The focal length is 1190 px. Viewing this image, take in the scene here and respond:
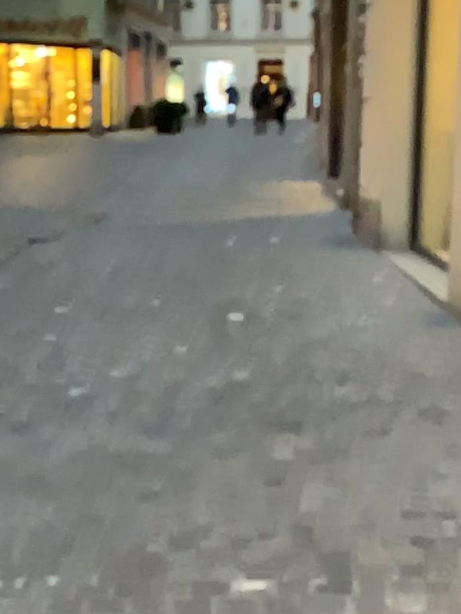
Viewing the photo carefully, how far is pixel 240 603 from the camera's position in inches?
115

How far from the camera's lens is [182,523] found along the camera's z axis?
137 inches

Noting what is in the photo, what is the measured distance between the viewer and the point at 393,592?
117 inches

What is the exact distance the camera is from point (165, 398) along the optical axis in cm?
488

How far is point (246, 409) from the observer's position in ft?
15.4
